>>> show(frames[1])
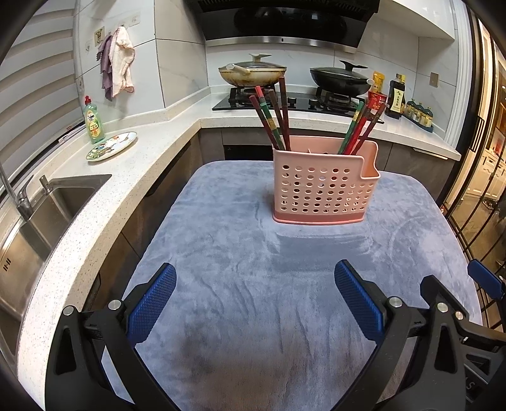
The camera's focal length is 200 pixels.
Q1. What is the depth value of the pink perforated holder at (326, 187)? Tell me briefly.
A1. The pink perforated holder at (326, 187) sits about 290 millimetres away.

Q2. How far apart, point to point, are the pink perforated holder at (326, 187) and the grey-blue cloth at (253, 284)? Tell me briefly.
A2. Around 186 millimetres, point to point.

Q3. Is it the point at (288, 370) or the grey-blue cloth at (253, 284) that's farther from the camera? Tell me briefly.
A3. The grey-blue cloth at (253, 284) is further.

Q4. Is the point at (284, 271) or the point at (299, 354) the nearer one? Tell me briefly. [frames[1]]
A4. The point at (299, 354) sits closer.

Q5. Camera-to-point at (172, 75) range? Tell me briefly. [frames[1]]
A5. 630 millimetres or so.

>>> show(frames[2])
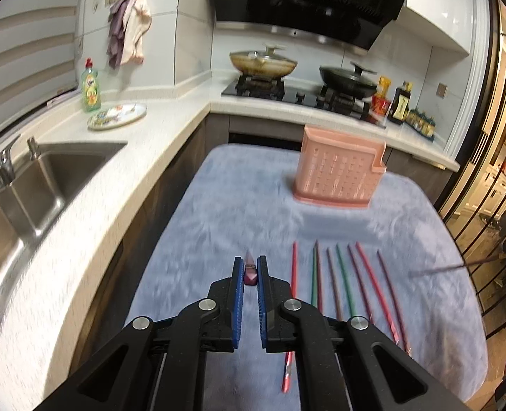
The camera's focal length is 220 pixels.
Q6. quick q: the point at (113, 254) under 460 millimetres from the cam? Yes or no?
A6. yes

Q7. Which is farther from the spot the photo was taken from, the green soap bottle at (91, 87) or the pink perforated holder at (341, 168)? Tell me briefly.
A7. The green soap bottle, it's more distant.

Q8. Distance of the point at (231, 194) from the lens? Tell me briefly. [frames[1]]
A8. Around 422 millimetres.

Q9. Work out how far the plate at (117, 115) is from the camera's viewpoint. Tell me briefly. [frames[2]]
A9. Looks like 548 millimetres.

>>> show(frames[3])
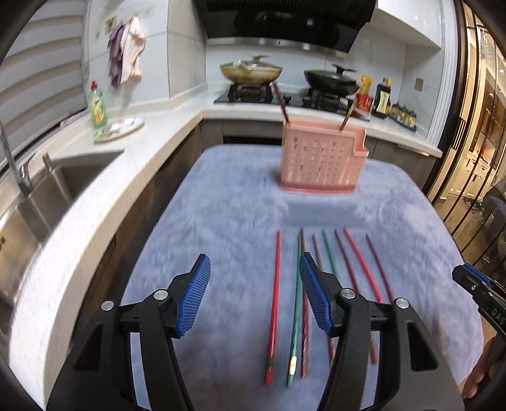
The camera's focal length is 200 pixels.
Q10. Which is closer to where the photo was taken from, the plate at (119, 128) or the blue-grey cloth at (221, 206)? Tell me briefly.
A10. The blue-grey cloth, it seems.

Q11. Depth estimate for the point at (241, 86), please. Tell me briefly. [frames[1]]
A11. The camera is 779 millimetres from the point at (241, 86).

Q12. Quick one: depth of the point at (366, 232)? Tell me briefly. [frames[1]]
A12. It's roughly 320 millimetres from the lens.

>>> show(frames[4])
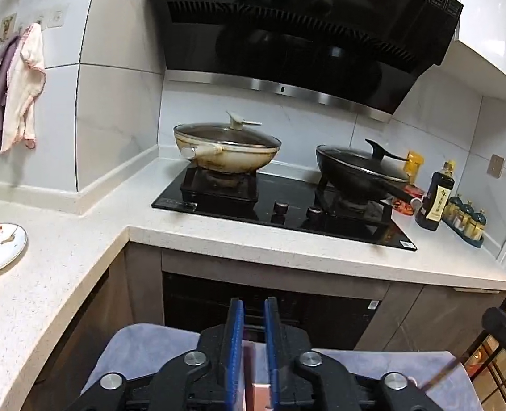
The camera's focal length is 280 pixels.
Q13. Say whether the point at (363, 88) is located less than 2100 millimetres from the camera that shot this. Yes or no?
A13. yes

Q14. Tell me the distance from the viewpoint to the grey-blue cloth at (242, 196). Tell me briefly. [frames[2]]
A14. Looks like 440 millimetres.

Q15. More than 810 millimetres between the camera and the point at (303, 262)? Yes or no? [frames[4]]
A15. no

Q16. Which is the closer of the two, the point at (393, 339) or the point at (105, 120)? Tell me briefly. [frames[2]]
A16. The point at (393, 339).

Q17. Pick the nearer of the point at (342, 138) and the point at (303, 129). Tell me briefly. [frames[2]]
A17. It's the point at (342, 138).

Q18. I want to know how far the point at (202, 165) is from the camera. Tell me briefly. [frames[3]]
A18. Somewhere near 490 millimetres.

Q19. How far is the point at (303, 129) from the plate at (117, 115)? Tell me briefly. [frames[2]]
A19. Approximately 667 millimetres.

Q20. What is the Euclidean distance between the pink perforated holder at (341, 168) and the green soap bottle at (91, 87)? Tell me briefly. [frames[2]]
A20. 889 millimetres or so.

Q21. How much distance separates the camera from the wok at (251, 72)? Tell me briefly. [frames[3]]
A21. Looks like 731 millimetres.

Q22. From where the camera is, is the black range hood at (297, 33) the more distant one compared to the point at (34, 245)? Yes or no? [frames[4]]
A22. yes

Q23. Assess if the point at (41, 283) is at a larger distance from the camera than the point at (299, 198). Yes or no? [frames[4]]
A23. no

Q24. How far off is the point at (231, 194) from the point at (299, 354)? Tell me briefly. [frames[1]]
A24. I get 334 millimetres.

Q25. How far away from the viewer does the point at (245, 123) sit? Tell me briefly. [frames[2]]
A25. Roughly 786 millimetres.

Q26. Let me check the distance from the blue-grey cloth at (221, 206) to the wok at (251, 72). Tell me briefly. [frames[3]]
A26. My estimate is 698 millimetres.

